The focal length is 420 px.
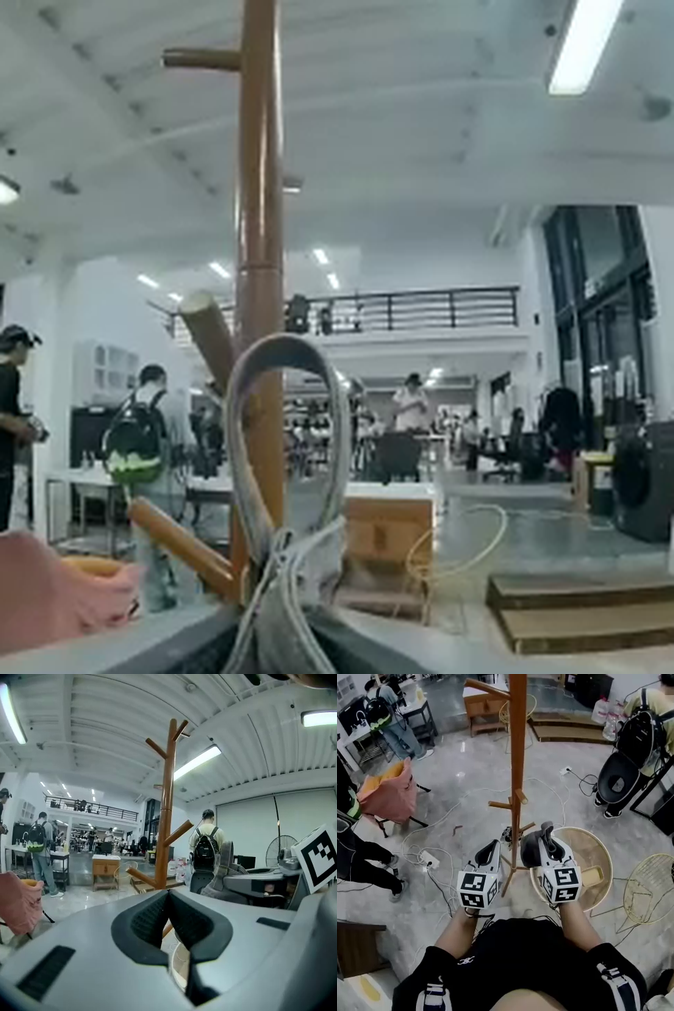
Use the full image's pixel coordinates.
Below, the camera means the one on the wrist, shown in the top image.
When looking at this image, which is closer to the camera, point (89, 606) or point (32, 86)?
point (89, 606)

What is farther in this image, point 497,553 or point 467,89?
point 497,553

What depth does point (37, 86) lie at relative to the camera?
1948 millimetres

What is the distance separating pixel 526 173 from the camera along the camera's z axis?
122.54 inches

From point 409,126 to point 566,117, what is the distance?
1074mm

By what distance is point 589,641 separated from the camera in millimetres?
1866

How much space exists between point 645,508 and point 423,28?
3.803m

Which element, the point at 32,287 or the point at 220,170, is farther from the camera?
the point at 32,287

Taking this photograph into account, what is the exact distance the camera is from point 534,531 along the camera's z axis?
3740 mm

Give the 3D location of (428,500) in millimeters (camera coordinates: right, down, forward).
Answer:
(572, 969, 2413)

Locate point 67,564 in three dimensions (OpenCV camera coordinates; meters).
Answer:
(-0.845, 0.715, 1.038)

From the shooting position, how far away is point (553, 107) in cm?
252.0

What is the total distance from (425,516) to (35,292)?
14.019 ft

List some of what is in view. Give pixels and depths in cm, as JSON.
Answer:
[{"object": "coat stand", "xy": [261, 181], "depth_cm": 28.3}]

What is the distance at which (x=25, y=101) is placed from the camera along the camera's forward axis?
2.018 meters

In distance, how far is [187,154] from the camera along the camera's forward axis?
9.243ft

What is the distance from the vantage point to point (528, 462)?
6.878 metres

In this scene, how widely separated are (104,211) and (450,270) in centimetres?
527.6
